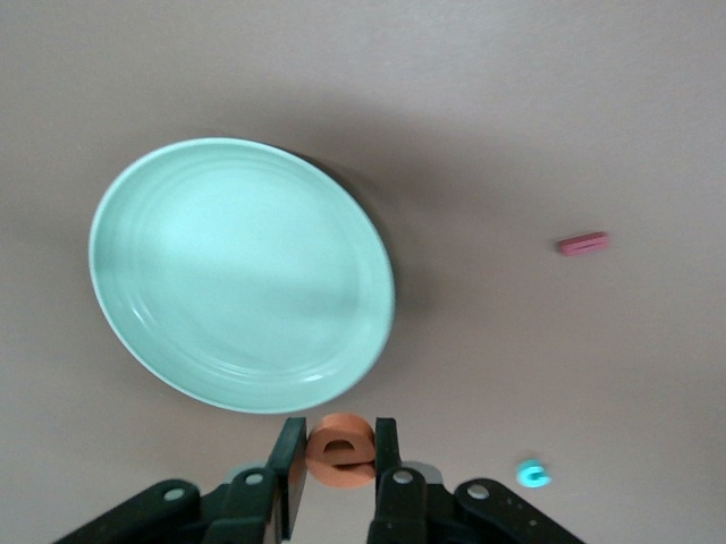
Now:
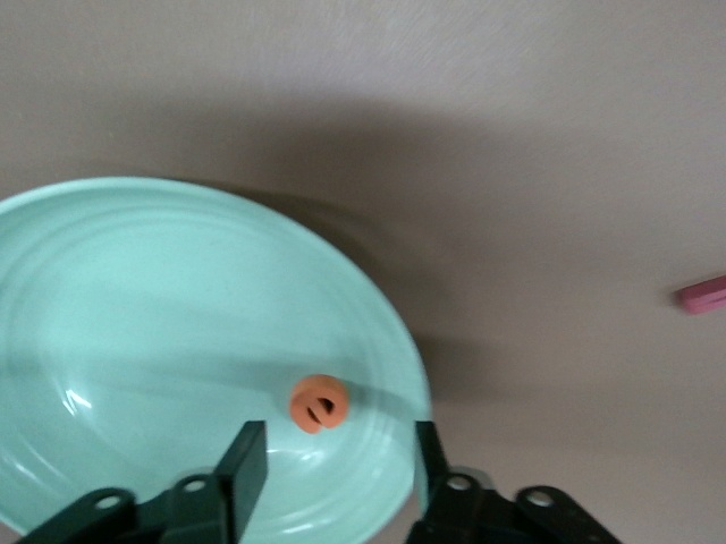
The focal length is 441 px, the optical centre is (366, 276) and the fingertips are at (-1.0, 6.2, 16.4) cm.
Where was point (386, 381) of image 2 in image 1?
[370, 292]
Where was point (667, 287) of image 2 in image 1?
[554, 237]
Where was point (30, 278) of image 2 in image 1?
[153, 206]
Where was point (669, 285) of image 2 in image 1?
[555, 236]
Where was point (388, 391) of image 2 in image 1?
[371, 300]
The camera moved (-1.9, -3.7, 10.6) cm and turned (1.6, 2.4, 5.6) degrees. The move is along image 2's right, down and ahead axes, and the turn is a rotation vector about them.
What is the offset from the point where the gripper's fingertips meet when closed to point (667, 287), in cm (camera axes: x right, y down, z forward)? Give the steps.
Same point in image 1: (554, 237)
Lens distortion: small
With the camera's turn undone = (554, 237) rotated by (-1.6, -2.4, -5.6) degrees = (528, 233)
Shift in x = 528 − 667 = -139 px
Pixels from centre = 528 − 366 = 162 px
Depth = (focal length × move right − pixels from centre × move ahead) / shift = (441 × (-1.9) − 162 × 10.6) / (-139) = (-837.9 − 1717.2) / (-139) = -2555.1 / (-139) = 18.4 cm
Right of the camera ≈ 12.7 cm
Down from the camera ≈ 0.4 cm
From the fingertips = (right, down, depth) − fingertips = (12.7, 0.4, 18.4) − (-1.0, 6.2, 16.4) = (13.7, -5.8, 2.0) cm
Between the fingers? no
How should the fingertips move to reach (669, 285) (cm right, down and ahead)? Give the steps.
Same point in image 1: (555, 236)
Lens distortion: small
With the camera's turn undone = (555, 236) rotated by (-1.6, -2.4, -5.6) degrees = (529, 232)
Shift in x = 529 − 669 = -140 px
Pixels from centre = 529 − 366 = 163 px
Depth = (focal length × move right − pixels from centre × move ahead) / shift = (441 × (-1.9) − 163 × 10.6) / (-140) = (-837.9 − 1727.8) / (-140) = -2565.7 / (-140) = 18.3 cm
Right of the camera ≈ 12.7 cm
Down from the camera ≈ 0.3 cm
From the fingertips = (right, down, depth) − fingertips = (12.7, 0.3, 18.3) − (-1.0, 6.2, 16.4) = (13.7, -5.9, 1.9) cm
Between the fingers? no
